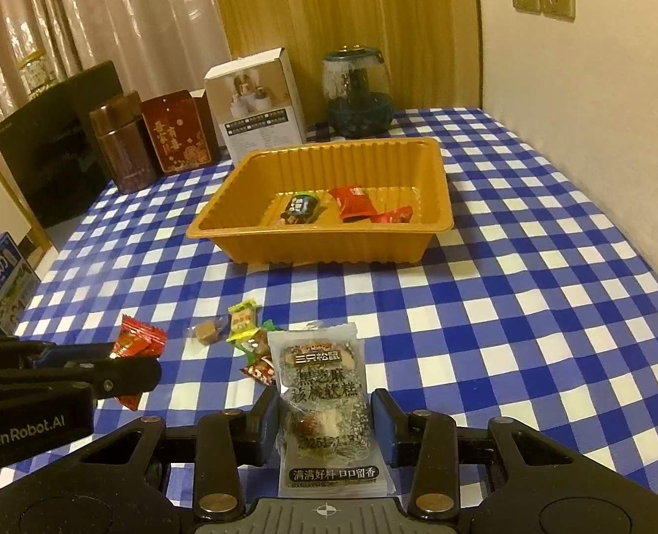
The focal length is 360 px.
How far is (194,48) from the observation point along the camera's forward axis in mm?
1305

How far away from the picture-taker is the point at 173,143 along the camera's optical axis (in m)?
0.63

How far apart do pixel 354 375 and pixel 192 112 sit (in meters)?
0.62

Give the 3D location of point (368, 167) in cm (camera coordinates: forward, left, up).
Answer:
(49.3, -5.4, 13.7)

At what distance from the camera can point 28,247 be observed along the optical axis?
1.31 meters

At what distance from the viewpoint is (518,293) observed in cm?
32.4

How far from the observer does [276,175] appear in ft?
1.73

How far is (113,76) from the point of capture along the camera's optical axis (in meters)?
0.87

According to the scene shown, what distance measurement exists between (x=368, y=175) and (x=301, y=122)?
232mm

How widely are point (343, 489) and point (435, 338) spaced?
0.21 meters

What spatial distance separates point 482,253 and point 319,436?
12.28 inches

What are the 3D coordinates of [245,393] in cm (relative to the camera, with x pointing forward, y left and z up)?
(29.3, 7.1, -10.5)

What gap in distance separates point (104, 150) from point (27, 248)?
3.942 feet

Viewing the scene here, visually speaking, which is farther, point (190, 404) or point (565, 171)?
point (565, 171)

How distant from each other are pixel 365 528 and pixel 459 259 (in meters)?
0.35

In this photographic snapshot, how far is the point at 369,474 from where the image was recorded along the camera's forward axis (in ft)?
0.38

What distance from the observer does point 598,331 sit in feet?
0.89

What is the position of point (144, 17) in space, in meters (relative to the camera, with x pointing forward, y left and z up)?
(1.149, 0.761, 1.082)

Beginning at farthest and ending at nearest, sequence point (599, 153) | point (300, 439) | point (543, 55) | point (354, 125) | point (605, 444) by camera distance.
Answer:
point (354, 125) → point (543, 55) → point (599, 153) → point (605, 444) → point (300, 439)

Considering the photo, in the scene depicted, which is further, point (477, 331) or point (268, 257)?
point (268, 257)

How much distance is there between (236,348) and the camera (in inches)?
13.13

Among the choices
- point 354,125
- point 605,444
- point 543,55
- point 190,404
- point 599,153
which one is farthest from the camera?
point 354,125
